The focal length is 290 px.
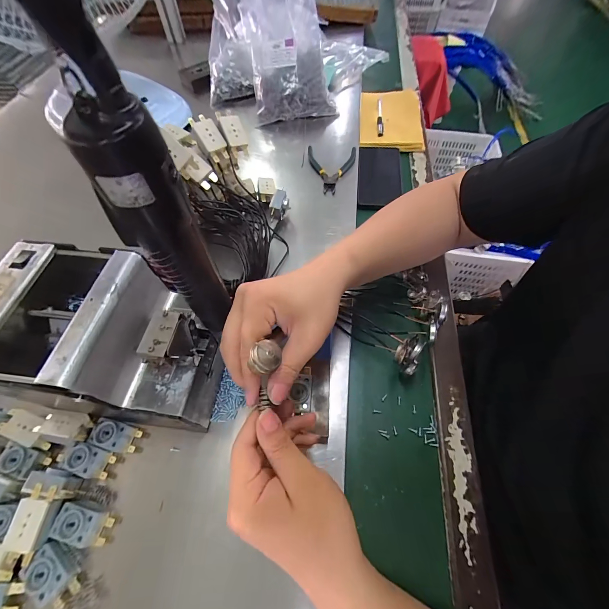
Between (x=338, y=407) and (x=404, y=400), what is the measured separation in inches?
3.35

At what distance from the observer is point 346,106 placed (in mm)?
655

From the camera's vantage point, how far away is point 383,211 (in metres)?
0.355

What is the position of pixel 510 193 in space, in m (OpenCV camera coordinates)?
(0.225, -0.122, 0.322)

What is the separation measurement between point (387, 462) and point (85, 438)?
0.314 meters

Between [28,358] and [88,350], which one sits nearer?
[88,350]

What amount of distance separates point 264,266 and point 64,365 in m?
0.244

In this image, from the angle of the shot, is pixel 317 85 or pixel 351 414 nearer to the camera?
pixel 351 414

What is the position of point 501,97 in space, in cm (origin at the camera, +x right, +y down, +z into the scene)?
(140.4, -147.7, 210.0)

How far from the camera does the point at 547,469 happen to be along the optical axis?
268 mm

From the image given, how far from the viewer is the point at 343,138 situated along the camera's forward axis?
26.13 inches

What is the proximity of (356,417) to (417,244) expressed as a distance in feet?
0.702

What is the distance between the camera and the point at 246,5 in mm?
608

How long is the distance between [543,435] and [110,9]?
1.277m

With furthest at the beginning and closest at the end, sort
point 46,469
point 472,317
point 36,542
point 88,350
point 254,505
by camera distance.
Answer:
point 472,317 → point 46,469 → point 36,542 → point 88,350 → point 254,505

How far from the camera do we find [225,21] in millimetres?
649

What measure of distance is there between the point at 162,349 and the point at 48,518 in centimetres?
19.0

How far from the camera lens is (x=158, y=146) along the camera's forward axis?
0.142 meters

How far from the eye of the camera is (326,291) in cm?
26.0

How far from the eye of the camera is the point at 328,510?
201 mm

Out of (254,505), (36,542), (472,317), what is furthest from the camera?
(472,317)

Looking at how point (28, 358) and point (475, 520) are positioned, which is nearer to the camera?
point (28, 358)

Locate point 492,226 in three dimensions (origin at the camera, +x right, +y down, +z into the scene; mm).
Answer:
(224, -93, 352)
